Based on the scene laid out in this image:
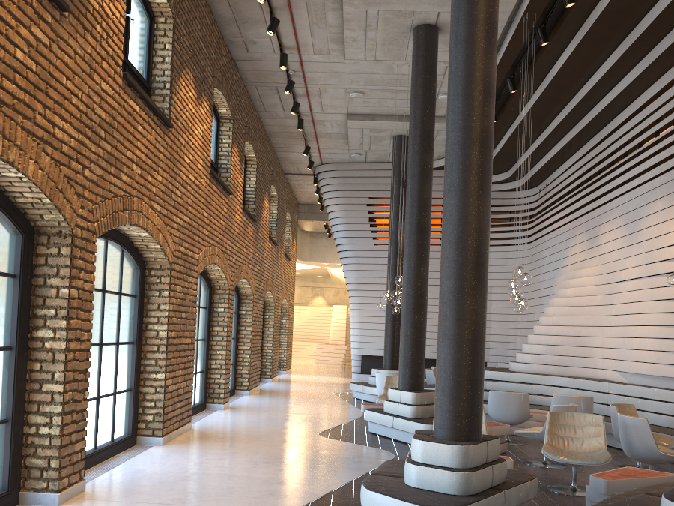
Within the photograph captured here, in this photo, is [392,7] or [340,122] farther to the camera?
[340,122]

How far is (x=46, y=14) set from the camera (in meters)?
4.93

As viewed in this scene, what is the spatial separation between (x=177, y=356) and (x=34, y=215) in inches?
147

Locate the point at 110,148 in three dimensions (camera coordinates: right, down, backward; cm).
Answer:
(-209, -96, -616)

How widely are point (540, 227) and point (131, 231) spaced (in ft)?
36.3

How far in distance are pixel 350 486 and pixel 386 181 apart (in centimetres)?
1270

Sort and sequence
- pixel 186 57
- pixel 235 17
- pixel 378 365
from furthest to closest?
pixel 378 365 → pixel 235 17 → pixel 186 57

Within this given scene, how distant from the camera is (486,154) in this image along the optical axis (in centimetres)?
522

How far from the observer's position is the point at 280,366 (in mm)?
22208

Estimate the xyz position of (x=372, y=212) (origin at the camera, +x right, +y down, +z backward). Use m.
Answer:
(0.99, -1.11, -18.58)

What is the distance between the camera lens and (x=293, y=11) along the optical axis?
10020 mm

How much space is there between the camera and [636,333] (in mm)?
9973

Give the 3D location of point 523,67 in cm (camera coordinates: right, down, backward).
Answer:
(313, -310, -1150)

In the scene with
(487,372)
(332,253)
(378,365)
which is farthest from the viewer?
(332,253)

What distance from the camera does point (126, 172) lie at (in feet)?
21.7

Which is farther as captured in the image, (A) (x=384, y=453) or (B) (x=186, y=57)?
(B) (x=186, y=57)

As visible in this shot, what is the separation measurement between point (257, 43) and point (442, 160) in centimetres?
764

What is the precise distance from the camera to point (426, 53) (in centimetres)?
988

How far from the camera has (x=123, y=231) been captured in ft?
23.9

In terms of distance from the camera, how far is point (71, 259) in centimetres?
536

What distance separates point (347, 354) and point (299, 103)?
81.2 feet

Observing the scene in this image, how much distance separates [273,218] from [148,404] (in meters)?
11.0

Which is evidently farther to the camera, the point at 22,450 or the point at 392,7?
the point at 392,7
